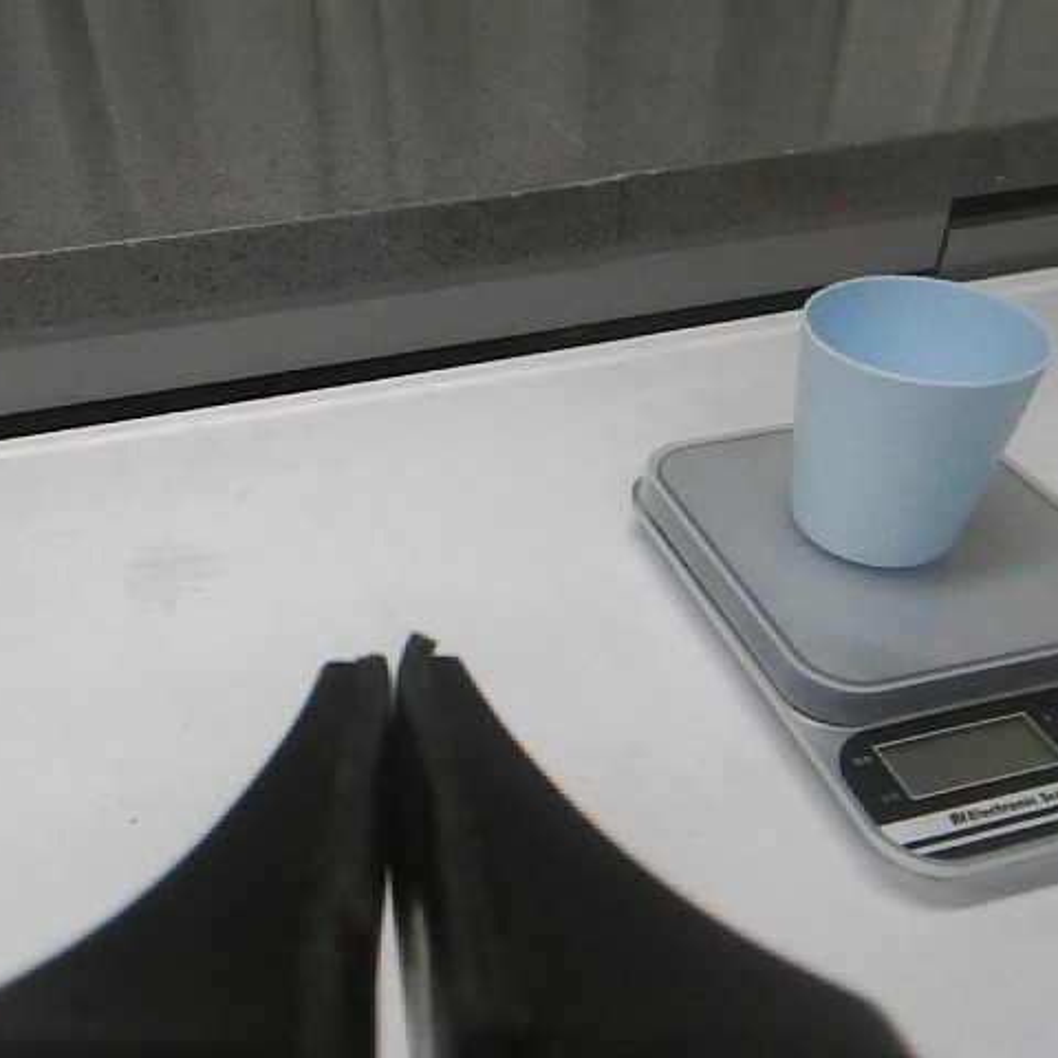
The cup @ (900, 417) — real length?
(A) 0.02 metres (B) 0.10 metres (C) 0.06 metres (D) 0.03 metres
(B) 0.10 metres

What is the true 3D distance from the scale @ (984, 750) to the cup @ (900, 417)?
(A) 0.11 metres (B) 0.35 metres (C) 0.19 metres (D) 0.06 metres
(A) 0.11 metres

